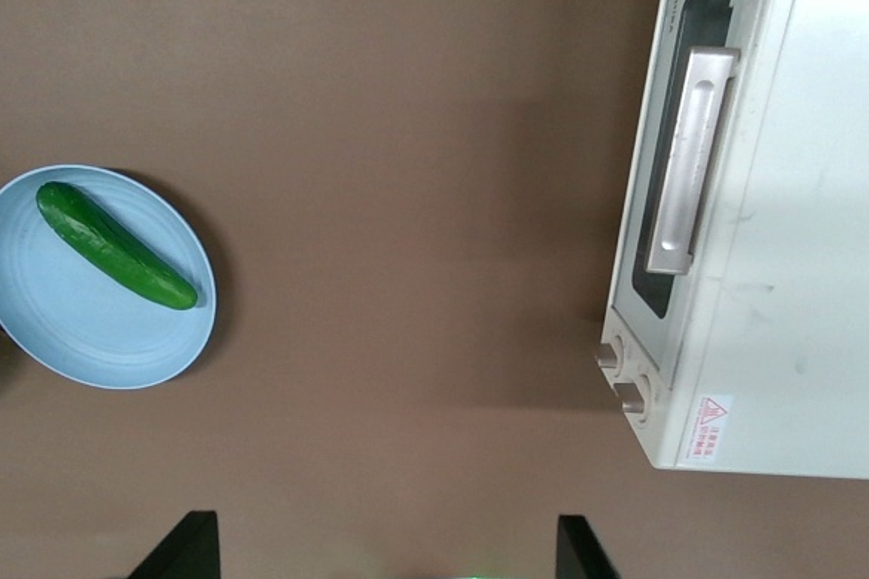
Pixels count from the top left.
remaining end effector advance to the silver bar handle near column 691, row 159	20.3 cm
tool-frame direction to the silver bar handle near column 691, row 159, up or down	Up
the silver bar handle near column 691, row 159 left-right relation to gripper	Right
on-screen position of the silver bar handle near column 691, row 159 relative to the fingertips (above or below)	Above
